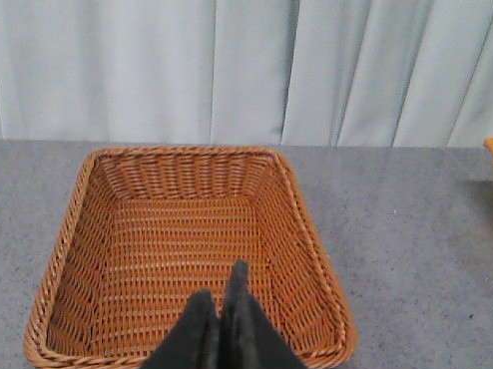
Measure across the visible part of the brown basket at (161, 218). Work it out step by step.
Actual span ≈ 24.7 cm
Edges: (44, 276), (321, 247)
Span in pixels = √((321 − 44)² + (276 − 247)²) = 279 px
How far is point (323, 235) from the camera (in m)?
0.591
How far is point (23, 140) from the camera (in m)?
0.766
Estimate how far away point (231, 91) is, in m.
0.737
